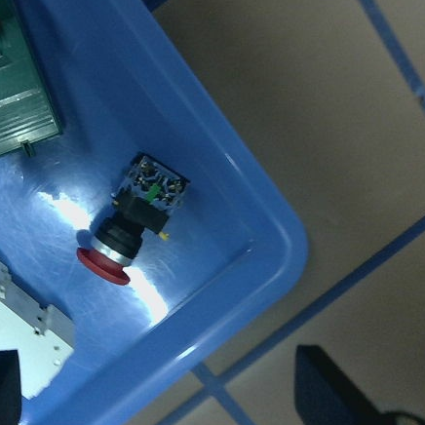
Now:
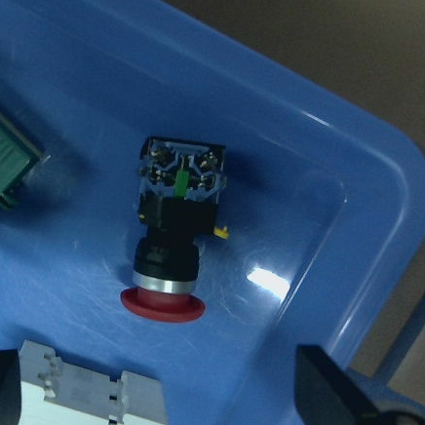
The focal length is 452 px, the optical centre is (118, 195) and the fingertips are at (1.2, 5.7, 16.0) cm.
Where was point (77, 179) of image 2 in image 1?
[78, 156]
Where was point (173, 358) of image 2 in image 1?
[89, 309]
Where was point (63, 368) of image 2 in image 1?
[10, 284]
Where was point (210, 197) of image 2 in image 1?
[166, 210]
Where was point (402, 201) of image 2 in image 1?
[282, 263]
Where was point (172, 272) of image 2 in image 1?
[121, 247]
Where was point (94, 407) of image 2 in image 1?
[26, 317]
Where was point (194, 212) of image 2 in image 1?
[152, 215]
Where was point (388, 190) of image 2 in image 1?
[277, 254]
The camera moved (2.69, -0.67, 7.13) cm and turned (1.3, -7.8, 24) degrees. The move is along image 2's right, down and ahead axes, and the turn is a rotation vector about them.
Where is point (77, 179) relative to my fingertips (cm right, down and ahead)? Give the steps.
Same point in image 1: (78, 156)
Lens distortion: small
Corrected for the turn = (78, 156) rotated by (-1.3, 7.8, -24) degrees = (128, 173)
Disparity in x = 128 - 77 = 51 px
Pixels from centre = 128 - 118 = 10 px
Depth = (focal length * move right - pixels from centre * move ahead) / disparity = (452 * 2.69 - 10 * 7.13) / 51 = (1215.88 - 71.3) / 51 = 1144.58 / 51 = 22.4 cm
Right of the camera = (x - centre x) * depth / focal length = (77 - 118) * 22.4 / 452 = -2.0 cm
Down from the camera = (y - centre y) * depth / focal length = (179 - 195) * 22.4 / 452 = -0.8 cm
Offset = (right, down, depth) - fingertips = (-2.0, -0.8, 22.4) - (1.2, 5.7, 16.0) = (-3.2, -6.5, 6.4) cm
Between the fingers? no
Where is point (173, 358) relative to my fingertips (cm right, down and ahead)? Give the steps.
Same point in image 1: (89, 309)
Lens distortion: small
Corrected for the turn = (89, 309) rotated by (-1.3, 7.8, -24) degrees = (201, 310)
Disparity in y = 310 - 358 = -48 px
Pixels from centre = 310 - 195 = 115 px
Depth = (focal length * move down - pixels from centre * move ahead) / disparity = (452 * (-0.67) - 115 * 7.13) / (-48) = (-302.84 - 819.95) / (-48) = -1122.79 / (-48) = 23.4 cm
Right of the camera = (x - centre x) * depth / focal length = (173 - 118) * 23.4 / 452 = 2.8 cm
Down from the camera = (y - centre y) * depth / focal length = (358 - 195) * 23.4 / 452 = 8.4 cm
Offset = (right, down, depth) - fingertips = (2.8, 8.4, 23.4) - (1.2, 5.7, 16.0) = (1.6, 2.7, 7.4) cm
Between the fingers? no
